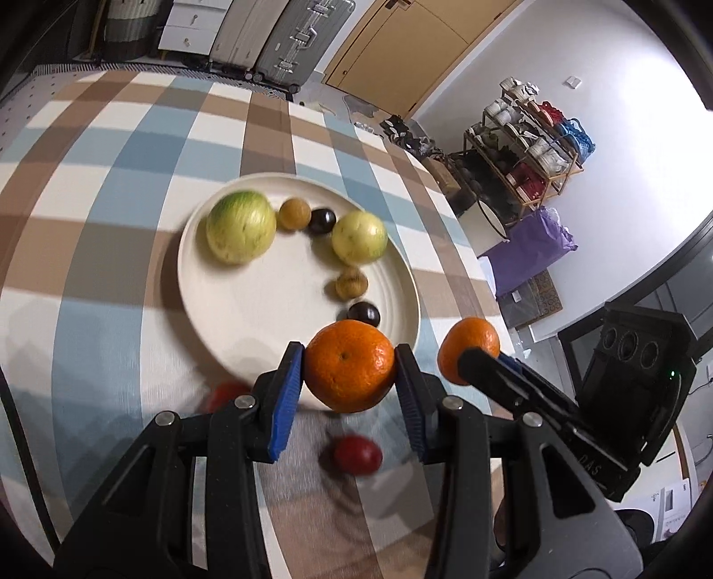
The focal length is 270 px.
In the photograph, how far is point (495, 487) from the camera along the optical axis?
0.208 m

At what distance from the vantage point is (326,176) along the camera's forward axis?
0.318 m

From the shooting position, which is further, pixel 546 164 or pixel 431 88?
pixel 431 88

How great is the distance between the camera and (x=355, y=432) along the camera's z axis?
0.175 m

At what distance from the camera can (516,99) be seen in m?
1.145

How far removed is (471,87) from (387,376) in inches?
99.48

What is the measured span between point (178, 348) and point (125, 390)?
0.150 ft

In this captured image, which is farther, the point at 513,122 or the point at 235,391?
the point at 513,122

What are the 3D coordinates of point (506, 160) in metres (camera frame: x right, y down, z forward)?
(0.930, -0.700, 1.321)

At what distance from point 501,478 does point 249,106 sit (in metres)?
0.580

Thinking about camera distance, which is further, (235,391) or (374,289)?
(374,289)

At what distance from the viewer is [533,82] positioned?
124.0 centimetres

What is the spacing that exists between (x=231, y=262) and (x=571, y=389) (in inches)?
89.62

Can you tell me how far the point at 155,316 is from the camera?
14.1 cm

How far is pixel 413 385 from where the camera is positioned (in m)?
0.089

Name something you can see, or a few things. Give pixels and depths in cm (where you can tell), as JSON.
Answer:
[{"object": "orange", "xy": [350, 364], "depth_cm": 10.4}, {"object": "plate", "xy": [250, 311], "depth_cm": 17.8}, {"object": "tabletop", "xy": [111, 222]}]

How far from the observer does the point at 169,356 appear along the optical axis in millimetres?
135

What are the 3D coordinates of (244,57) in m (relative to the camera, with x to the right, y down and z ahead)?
(-0.606, -1.283, 1.119)
